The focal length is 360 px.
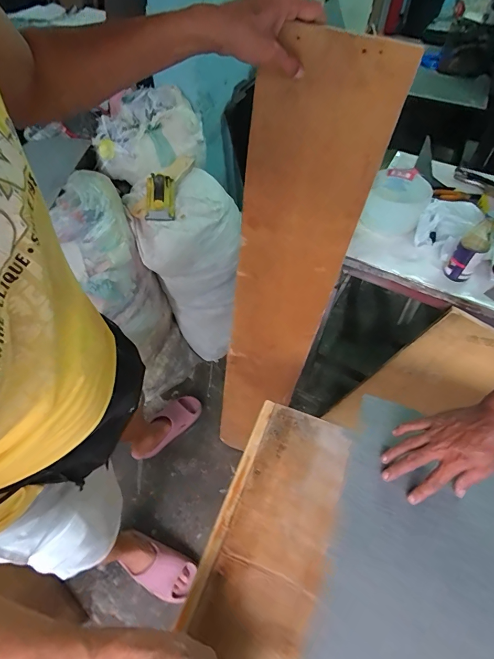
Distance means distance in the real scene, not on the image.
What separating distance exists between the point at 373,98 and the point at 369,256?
499mm

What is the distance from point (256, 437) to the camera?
602 millimetres

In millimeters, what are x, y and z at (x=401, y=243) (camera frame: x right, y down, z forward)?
(399, -222, 937)

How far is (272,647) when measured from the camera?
1.436 ft

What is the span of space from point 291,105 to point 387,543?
1.971 ft

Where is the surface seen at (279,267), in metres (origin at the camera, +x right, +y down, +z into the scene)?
(0.061, -0.114, 0.676)

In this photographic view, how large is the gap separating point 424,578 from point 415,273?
0.645 metres

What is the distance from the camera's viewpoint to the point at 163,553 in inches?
43.81

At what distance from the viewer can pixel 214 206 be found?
1.175 meters

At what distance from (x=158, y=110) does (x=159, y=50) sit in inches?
42.39

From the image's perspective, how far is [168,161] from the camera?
1.317 meters

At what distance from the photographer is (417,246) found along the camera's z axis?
2.910ft

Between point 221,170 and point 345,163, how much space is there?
1408mm

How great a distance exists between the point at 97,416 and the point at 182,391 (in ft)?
3.518

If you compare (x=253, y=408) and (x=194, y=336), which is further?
(x=194, y=336)

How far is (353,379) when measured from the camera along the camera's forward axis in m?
1.362

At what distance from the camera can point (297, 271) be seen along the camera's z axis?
2.197 ft

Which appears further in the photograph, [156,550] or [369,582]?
[156,550]

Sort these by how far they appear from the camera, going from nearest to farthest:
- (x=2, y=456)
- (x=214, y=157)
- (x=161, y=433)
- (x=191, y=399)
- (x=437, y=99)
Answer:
(x=2, y=456), (x=161, y=433), (x=191, y=399), (x=214, y=157), (x=437, y=99)

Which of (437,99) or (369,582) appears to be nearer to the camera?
(369,582)

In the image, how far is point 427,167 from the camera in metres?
1.173

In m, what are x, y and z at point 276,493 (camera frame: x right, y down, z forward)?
(0.045, 0.248, 0.549)

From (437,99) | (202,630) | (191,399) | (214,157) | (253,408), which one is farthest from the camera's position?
(437,99)
